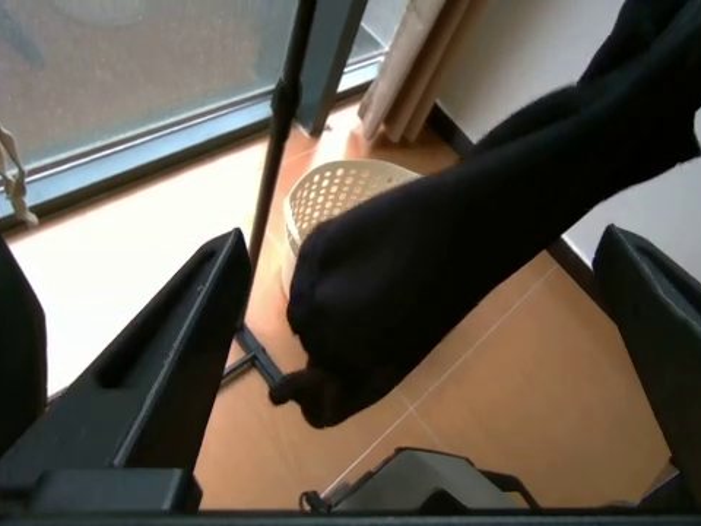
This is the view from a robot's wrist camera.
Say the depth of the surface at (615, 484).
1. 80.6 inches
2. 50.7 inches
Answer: 2
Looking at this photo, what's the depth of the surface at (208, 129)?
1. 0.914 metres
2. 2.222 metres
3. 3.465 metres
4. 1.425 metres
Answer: 4
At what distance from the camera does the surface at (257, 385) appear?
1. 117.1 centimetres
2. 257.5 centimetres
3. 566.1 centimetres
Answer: 1
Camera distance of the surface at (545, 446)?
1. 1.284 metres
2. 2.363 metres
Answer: 1
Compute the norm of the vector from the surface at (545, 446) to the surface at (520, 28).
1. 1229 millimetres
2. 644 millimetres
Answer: 1
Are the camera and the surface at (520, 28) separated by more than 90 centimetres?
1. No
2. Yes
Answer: 2
